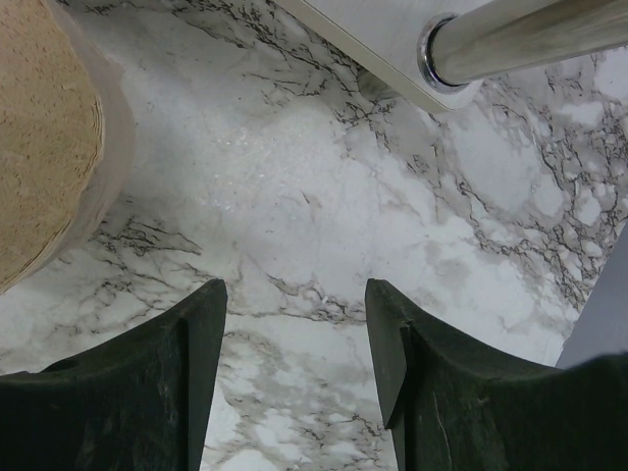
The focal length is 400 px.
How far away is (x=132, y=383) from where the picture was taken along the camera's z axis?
0.07m

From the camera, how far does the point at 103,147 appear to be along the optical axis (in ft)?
0.32

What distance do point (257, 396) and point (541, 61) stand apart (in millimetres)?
218

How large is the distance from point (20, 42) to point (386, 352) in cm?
11.6

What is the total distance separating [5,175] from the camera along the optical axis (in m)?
0.09

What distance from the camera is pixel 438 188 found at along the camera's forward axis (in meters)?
0.25

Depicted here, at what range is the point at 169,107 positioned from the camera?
0.640 ft

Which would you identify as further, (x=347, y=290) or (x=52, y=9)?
(x=347, y=290)

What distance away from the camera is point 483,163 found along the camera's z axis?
260mm

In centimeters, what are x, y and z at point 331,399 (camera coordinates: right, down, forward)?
(1.2, 10.6, 25.9)

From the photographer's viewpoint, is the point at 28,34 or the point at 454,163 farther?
the point at 454,163

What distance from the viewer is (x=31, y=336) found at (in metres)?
0.20

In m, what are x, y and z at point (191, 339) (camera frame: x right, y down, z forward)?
(-0.032, 0.027, 0.103)

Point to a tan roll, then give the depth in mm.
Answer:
[37, 134], 92 mm

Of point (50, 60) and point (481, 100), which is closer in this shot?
point (50, 60)

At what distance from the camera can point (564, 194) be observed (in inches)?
11.35

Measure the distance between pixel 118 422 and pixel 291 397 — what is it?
19.8 centimetres

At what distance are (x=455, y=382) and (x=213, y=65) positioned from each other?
0.19 meters
